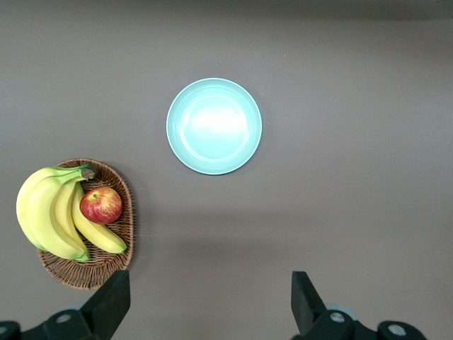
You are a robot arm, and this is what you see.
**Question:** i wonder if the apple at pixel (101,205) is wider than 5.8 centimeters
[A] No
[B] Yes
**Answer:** [B]

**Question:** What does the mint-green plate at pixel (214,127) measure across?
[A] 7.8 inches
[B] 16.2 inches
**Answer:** [A]

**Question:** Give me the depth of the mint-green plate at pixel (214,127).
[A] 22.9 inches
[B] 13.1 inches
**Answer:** [A]

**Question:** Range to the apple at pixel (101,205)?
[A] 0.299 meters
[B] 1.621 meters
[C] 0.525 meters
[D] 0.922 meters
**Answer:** [C]

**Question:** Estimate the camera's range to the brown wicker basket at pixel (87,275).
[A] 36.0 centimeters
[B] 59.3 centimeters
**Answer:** [B]

